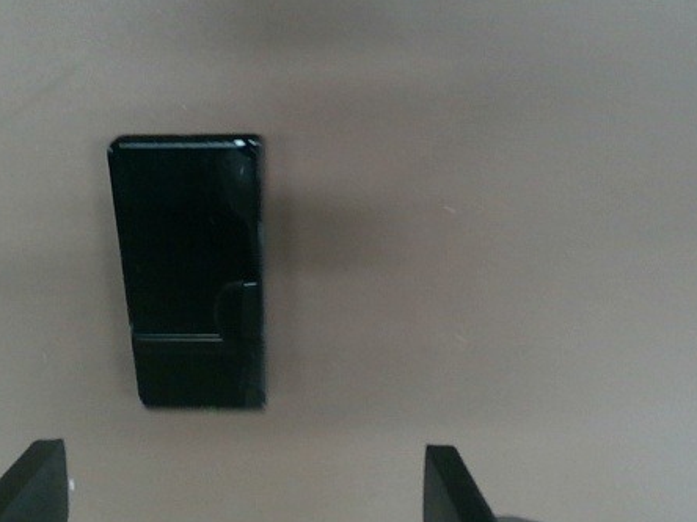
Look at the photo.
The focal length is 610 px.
- How far away from the viewer does the surface at (74, 270) sit?
A. 12.0 inches
B. 19.1 inches
- A.
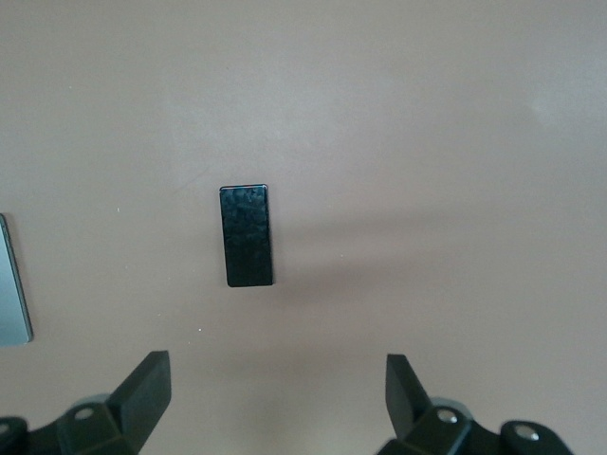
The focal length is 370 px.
- How far away from the viewer does the surface at (158, 216) sit?
A. 31.5 inches
B. 15.6 inches
C. 22.2 inches
D. 44.8 inches
- C.
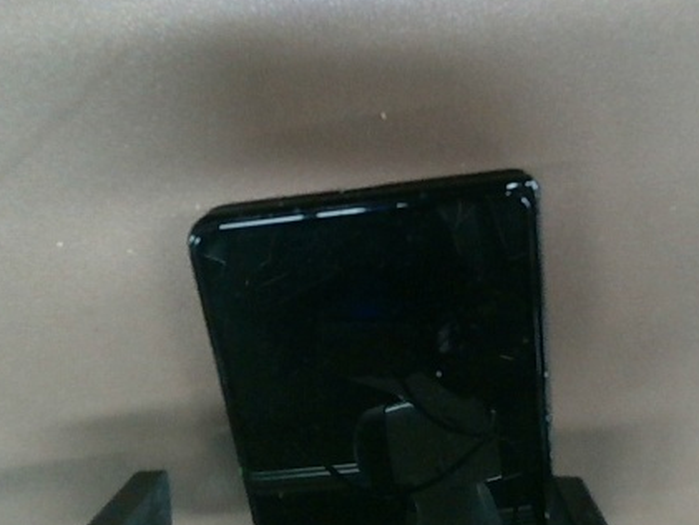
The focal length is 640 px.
- How far away from the viewer does the surface at (7, 512) sit?
A. 10.3 inches
B. 4.1 inches
C. 6.5 inches
D. 16.4 inches
- C.
